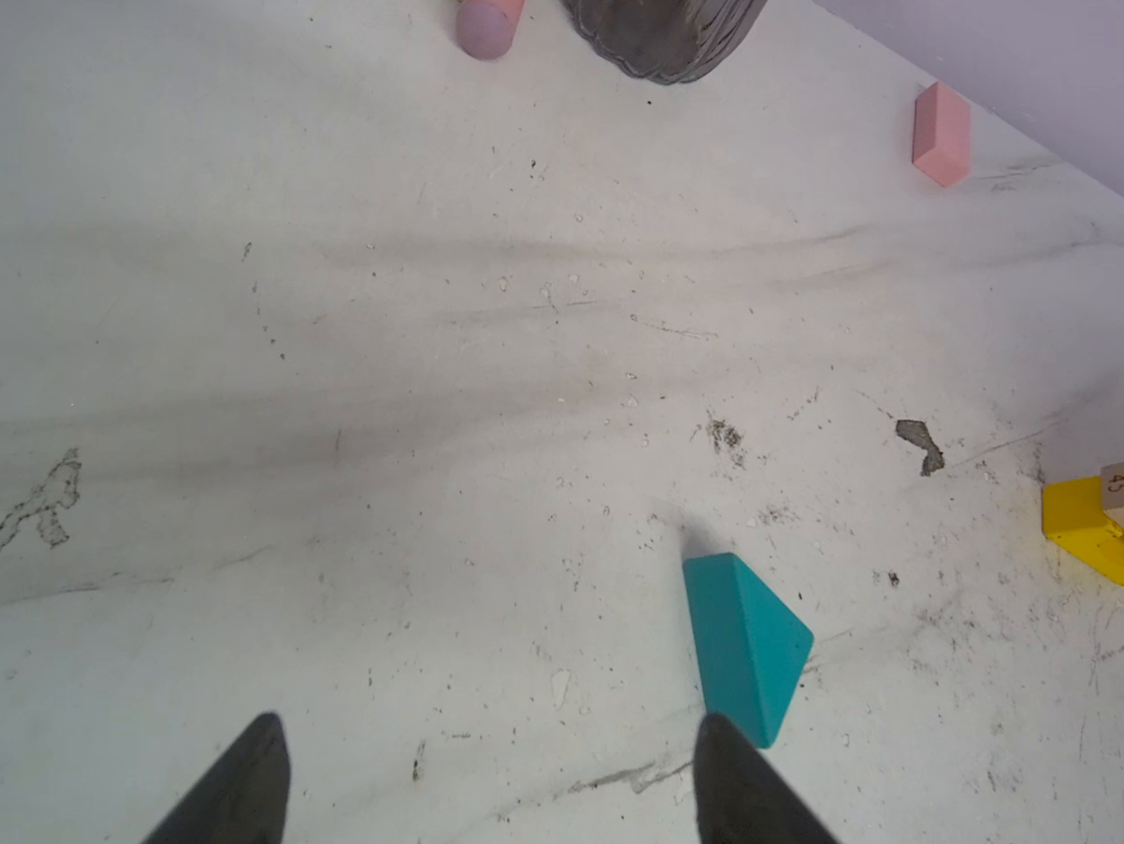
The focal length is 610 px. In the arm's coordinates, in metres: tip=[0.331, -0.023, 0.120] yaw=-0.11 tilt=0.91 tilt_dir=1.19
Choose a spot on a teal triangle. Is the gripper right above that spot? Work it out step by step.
Teal triangle: pixel (749, 636)
Spot straight below the gripper: (381, 719)
Offset right in the picture ~ 0.117 m
Offset up in the picture ~ 0.022 m
Picture right, in the arm's axes = (cos(yaw), sin(yaw)) = (cos(-0.11), sin(-0.11)) = (0.994, -0.110)
Picture up, in the arm's axes = (-sin(yaw), cos(yaw)) = (0.110, 0.994)
Move = offset right * picture right + offset up * picture up = 0.117 * (0.994, -0.110) + 0.022 * (0.110, 0.994) = (0.119, 0.009) m
Target = tip + move = (0.331, -0.023) + (0.119, 0.009) = (0.450, -0.014) m
Distance to move = sqrt(0.119**2 + 0.009**2) = 0.119 m
Lined up (within 0.02 m)? 0.119 >= 0.02, so no
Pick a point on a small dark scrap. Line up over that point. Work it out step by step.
Small dark scrap: pixel (910, 426)
Spot straight below the gripper: (381, 719)
Offset right in the picture ~ 0.258 m
Offset up in the picture ~ 0.119 m
Picture right, in the arm's axes = (cos(yaw), sin(yaw)) = (cos(-0.11), sin(-0.11)) = (0.994, -0.110)
Picture up, in the arm's axes = (-sin(yaw), cos(yaw)) = (0.110, 0.994)
Move = offset right * picture right + offset up * picture up = 0.258 * (0.994, -0.110) + 0.119 * (0.110, 0.994) = (0.270, 0.090) m
Target = tip + move = (0.331, -0.023) + (0.270, 0.090) = (0.601, 0.067) m
Distance to move = sqrt(0.270**2 + 0.090**2) = 0.285 m
Lined up already (within 0.02 m)? 0.285 >= 0.02, so no
